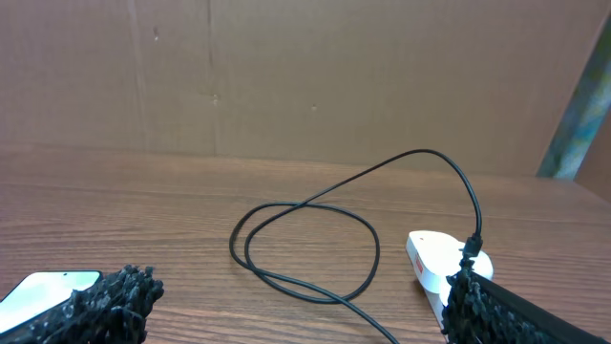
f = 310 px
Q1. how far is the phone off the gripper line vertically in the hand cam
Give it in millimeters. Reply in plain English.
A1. Just 162 mm down.

